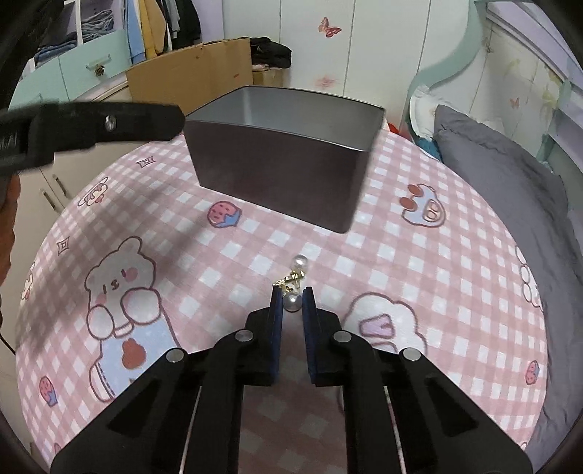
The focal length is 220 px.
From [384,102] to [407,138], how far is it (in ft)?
0.914

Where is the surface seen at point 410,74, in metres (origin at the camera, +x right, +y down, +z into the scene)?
(0.663, -0.899, 0.863)

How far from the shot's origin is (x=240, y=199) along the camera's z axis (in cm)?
17.9

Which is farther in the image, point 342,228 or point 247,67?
point 247,67

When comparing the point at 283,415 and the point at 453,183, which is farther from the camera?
the point at 453,183

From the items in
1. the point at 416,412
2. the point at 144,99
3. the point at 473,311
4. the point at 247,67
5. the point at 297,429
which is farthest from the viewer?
the point at 247,67

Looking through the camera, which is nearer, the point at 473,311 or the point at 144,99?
the point at 473,311

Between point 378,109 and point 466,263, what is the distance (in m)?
0.146

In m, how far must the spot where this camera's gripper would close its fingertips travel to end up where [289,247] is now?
0.036

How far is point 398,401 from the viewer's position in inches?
2.10

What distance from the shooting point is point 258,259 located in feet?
0.473

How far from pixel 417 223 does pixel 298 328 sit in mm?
126

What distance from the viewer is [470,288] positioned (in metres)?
0.126

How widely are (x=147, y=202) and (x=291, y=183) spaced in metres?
0.140

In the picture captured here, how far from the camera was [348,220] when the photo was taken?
0.148m

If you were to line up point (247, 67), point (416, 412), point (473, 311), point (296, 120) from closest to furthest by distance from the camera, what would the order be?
point (416, 412), point (473, 311), point (296, 120), point (247, 67)

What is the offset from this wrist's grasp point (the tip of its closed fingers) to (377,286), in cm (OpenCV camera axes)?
(5.3, -0.6, 0.2)

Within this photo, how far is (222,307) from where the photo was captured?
0.405ft

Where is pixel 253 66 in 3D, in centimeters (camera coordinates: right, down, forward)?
(-17.1, -80.0, 82.3)

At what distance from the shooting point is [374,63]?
89.3 cm

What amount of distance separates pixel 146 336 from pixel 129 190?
16.1 cm

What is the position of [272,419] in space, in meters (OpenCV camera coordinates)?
(-0.009, 0.090, 0.085)

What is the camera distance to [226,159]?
151 mm

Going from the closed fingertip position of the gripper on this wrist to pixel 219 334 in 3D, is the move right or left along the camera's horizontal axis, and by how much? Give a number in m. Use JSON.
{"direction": "left", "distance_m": 0.041}

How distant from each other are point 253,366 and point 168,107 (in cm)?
10.9

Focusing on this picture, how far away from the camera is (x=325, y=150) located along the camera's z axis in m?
0.114

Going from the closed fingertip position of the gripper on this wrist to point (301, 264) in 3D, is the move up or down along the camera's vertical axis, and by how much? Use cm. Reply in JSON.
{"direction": "up", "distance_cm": 2.0}
